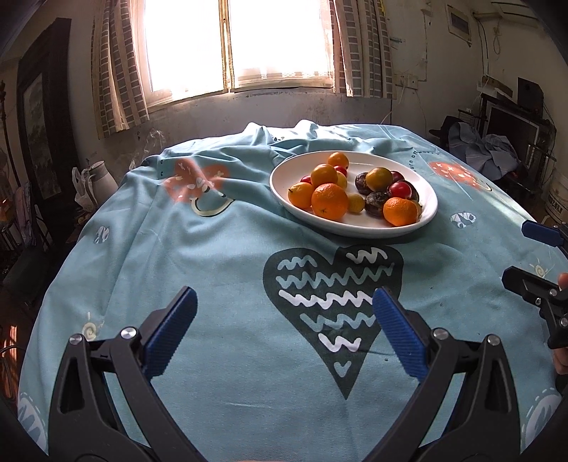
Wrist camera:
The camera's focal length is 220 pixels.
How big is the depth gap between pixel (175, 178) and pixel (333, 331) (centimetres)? Estimated 20cm.
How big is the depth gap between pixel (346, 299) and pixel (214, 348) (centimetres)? Estimated 4cm.
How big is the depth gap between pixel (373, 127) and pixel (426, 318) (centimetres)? Estimated 48cm.
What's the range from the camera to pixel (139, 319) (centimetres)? Its depth is about 17cm.
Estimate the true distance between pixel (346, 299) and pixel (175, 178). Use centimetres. Best guess: 35cm.
